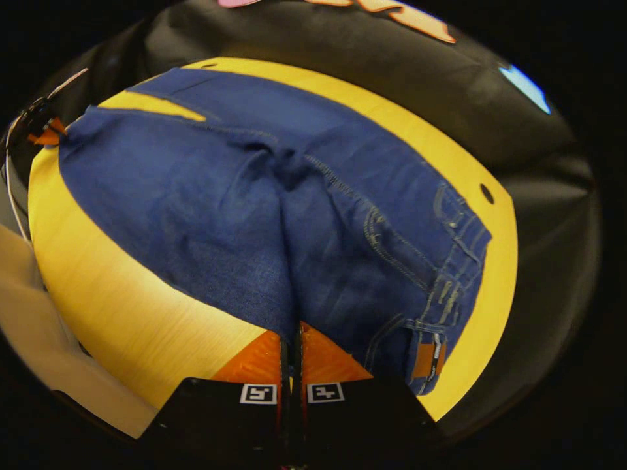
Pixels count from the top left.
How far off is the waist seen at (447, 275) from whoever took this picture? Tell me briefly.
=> Relative to the camera, the waist seen at (447, 275) sits at a depth of 8 in.
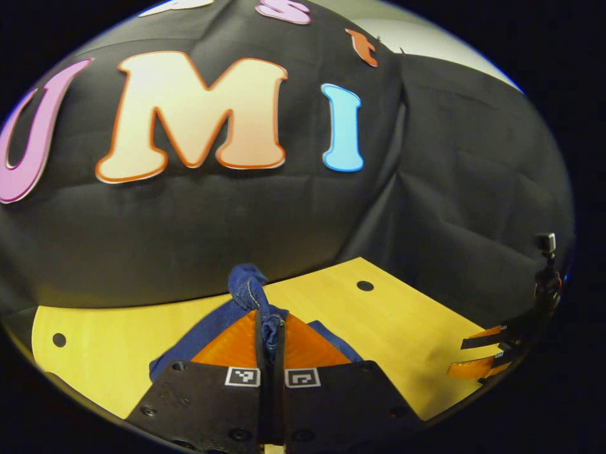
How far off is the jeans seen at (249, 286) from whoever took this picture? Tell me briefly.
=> Relative to the camera, the jeans seen at (249, 286) sits at a depth of 6 in.
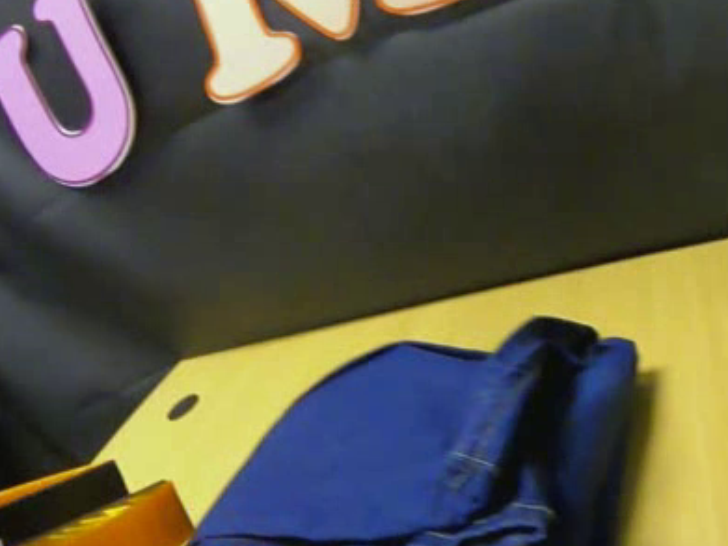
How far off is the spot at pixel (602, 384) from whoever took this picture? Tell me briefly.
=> Relative to the camera, the spot at pixel (602, 384) sits at a depth of 13 in.
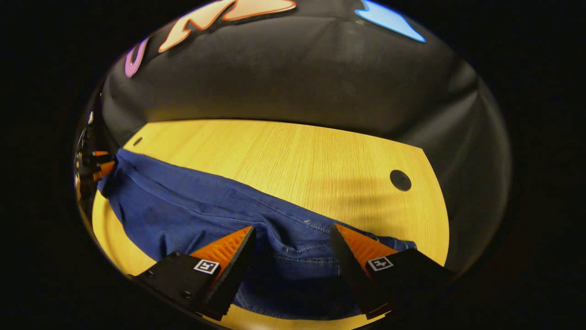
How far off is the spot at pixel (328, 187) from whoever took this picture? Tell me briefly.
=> Relative to the camera, the spot at pixel (328, 187) sits at a depth of 9 in.
